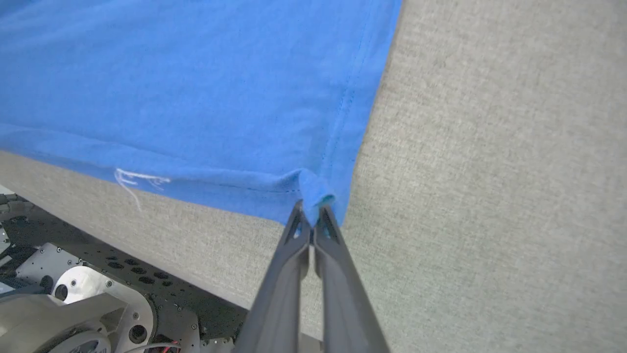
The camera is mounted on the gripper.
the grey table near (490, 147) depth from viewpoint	0.134 metres
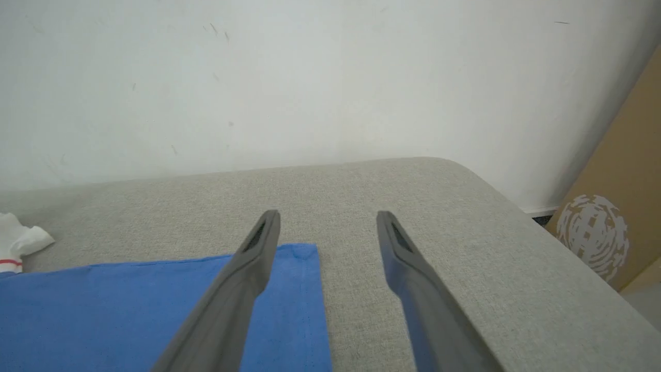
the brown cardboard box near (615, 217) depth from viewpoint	0.606 metres
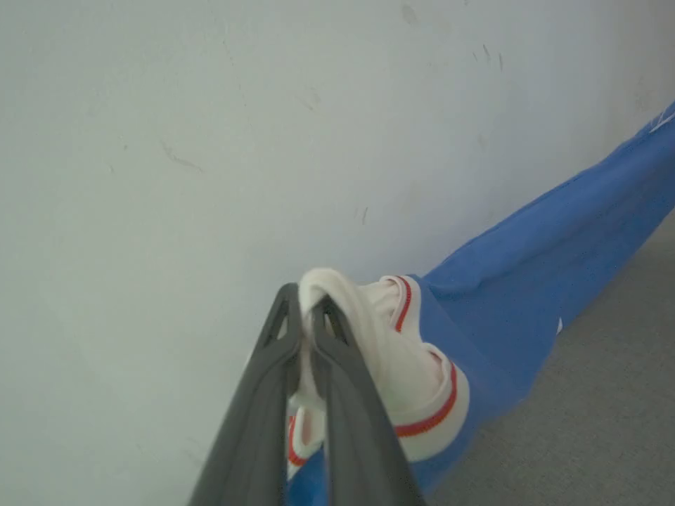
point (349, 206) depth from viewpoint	0.342 metres
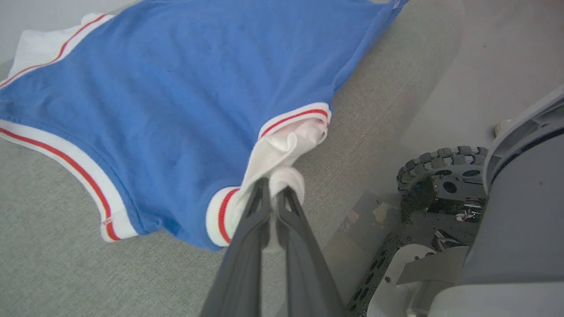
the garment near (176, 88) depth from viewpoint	0.225 metres
